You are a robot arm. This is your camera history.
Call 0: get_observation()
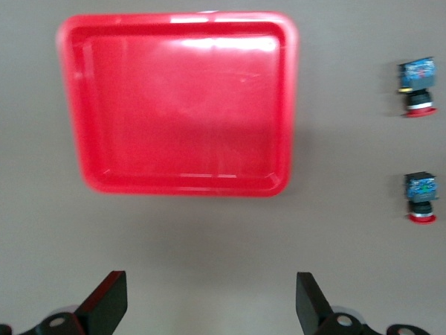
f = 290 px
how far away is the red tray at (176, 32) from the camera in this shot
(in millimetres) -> 415 millimetres.
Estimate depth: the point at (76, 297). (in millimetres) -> 589 millimetres.
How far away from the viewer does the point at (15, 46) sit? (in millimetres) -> 448 millimetres.
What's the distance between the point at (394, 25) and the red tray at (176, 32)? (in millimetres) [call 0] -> 307 millimetres.
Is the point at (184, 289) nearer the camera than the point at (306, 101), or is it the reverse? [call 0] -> The point at (306, 101).
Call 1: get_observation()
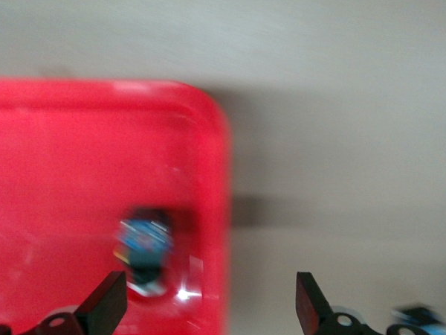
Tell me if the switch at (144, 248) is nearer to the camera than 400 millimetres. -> Yes.
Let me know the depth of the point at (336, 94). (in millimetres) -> 227 millimetres.
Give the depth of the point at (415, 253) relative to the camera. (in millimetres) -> 281 millimetres.
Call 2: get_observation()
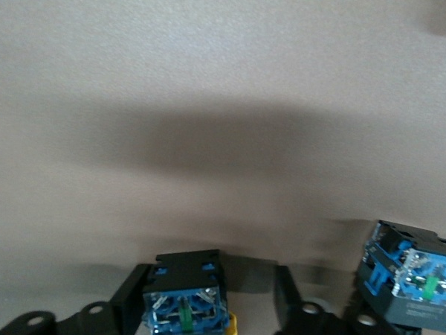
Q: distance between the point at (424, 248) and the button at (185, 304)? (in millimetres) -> 109 millimetres.
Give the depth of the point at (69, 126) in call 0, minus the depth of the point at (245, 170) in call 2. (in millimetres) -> 340 millimetres.
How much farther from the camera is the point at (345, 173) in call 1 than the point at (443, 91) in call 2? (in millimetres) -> 119 millimetres.
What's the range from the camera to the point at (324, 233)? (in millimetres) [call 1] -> 268 millimetres.
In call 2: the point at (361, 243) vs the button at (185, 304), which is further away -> The point at (361, 243).
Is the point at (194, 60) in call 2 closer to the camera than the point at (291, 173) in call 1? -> Yes.
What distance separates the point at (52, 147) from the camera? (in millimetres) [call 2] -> 134 millimetres.
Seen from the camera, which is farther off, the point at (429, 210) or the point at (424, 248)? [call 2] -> The point at (429, 210).
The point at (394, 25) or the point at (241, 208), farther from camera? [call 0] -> The point at (241, 208).
